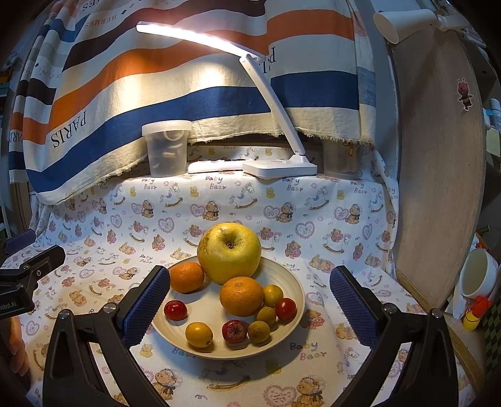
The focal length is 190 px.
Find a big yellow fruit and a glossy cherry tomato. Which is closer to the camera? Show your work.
Big yellow fruit: pixel (228, 252), depth ≈ 23.5 cm
Glossy cherry tomato: pixel (174, 310), depth ≈ 18.8 cm
Compare the depths: 18.8 < 23.5
Closer: glossy cherry tomato
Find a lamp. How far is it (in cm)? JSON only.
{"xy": [298, 166], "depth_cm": 32.8}
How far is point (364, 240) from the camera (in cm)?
32.2
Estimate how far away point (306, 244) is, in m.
0.345
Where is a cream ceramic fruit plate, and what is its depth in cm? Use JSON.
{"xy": [204, 307], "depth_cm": 22.0}
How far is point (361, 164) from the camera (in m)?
0.334
